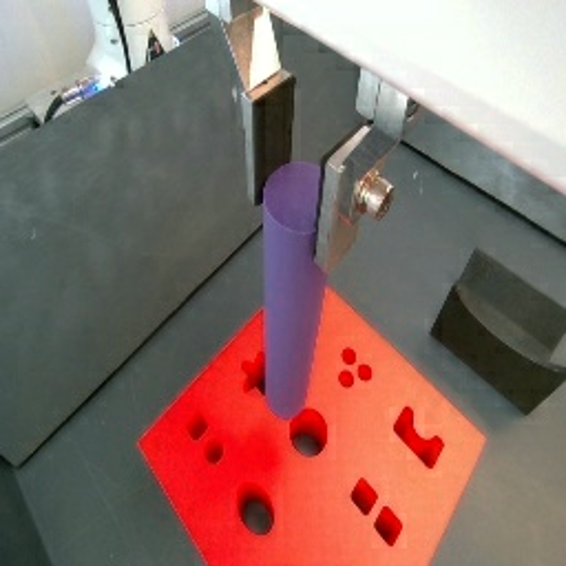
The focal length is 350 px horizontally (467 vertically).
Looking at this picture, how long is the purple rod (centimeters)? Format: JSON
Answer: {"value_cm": 15.9}
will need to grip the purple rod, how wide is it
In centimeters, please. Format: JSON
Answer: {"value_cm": 3.0}
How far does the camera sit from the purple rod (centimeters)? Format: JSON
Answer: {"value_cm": 17.8}
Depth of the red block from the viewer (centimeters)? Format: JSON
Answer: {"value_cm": 31.2}
